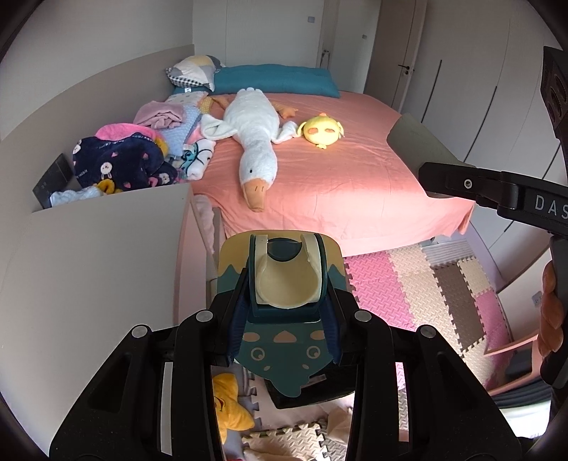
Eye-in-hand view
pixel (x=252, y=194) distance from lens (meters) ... 0.698
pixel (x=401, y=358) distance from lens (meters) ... 0.063
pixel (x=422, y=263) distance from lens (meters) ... 1.142
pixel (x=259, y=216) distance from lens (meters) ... 0.792
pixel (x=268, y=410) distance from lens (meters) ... 0.637
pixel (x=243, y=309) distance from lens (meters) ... 0.092
